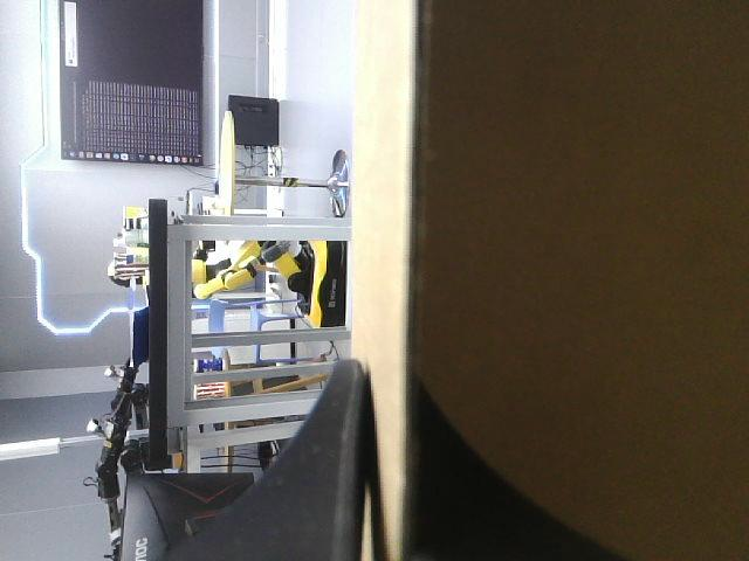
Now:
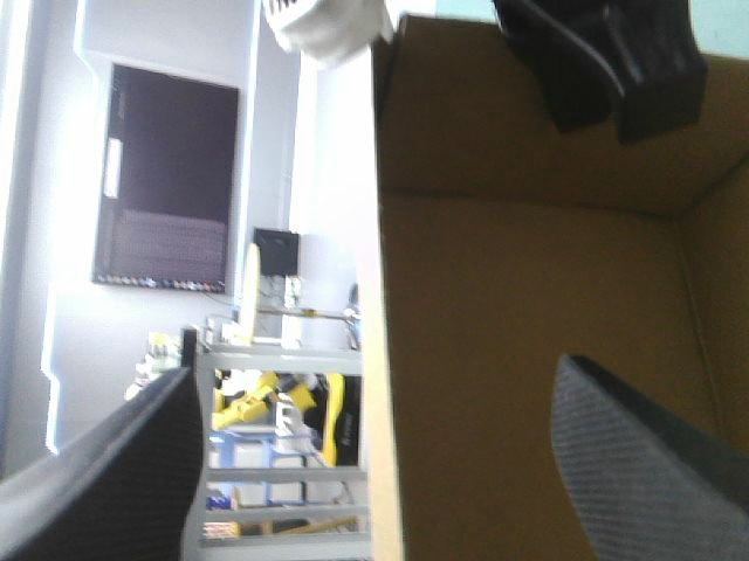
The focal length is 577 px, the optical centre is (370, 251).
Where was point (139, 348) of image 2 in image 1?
[119, 224]
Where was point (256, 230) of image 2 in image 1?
[232, 98]
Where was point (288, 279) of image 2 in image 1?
[269, 149]
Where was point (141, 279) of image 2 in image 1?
[114, 154]
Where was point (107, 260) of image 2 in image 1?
[75, 134]
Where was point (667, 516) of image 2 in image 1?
on the gripper
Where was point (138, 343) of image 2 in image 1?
[118, 219]
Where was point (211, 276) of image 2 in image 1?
[187, 148]
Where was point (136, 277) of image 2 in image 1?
[109, 152]
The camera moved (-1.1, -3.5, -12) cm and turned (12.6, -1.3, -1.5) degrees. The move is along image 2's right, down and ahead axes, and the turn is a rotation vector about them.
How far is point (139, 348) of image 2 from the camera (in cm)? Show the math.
Same point in image 1: (119, 224)
Lens distortion: small
With the camera's turn undone = (119, 224) rotated by (-12.6, 1.3, 1.5) degrees = (131, 345)
Shift in x = 131 - 139 = -8 px, too small to triangulate
Estimated depth ≈ 504.0 cm
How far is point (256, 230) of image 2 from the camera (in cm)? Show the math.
Same point in image 1: (232, 98)
Lens distortion: small
With the camera's turn undone = (232, 98) rotated by (-12.6, 1.3, 1.5) degrees = (252, 226)
Shift in x = 252 - 256 = -4 px, too small to triangulate
Estimated depth ≈ 537.1 cm
